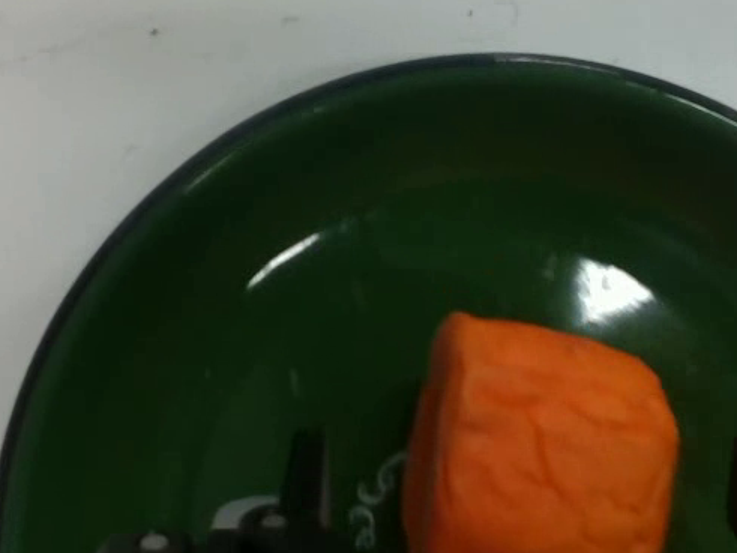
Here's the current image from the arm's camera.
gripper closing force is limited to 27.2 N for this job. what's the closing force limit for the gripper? 27.2 N
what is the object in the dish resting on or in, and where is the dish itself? in a green dish, on a white surface
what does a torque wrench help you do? it lets you tighten a bolt or nut to a set torque.
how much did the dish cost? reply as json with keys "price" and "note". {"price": null, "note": "can't tell the price from a photo"}
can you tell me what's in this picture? a close-up of an orange, roughly cube-shaped block with a wrinkled surface in a shiny dark green dish on a white surface, with dark gripper parts at the bottom edge.
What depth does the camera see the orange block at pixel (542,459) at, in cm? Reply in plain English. Measured from the camera, the orange block at pixel (542,459) is 18.3 centimeters away.
